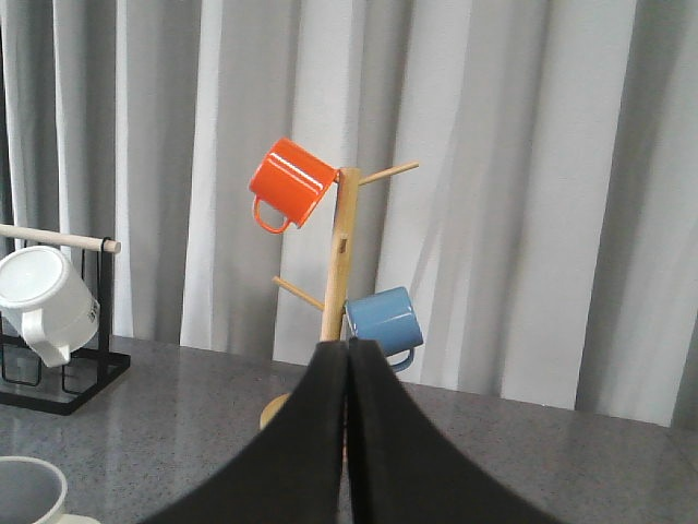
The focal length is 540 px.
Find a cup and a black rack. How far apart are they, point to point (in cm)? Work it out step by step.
Cup: at (291, 180), depth ≈ 52.6 cm
Black rack: at (55, 390), depth ≈ 61.1 cm
Offset in the image plane ≈ 35.6 cm
Depth offset = 61.1 − 52.6 = 8.5 cm
Straight-line distance = √(offset in the image plane² + depth offset²) = √(35.6² + 8.5²) = 36.6 cm
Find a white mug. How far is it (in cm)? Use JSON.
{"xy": [35, 486], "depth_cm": 35.0}
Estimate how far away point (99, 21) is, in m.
0.709
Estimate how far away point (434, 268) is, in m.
0.690
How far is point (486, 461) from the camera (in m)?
0.577
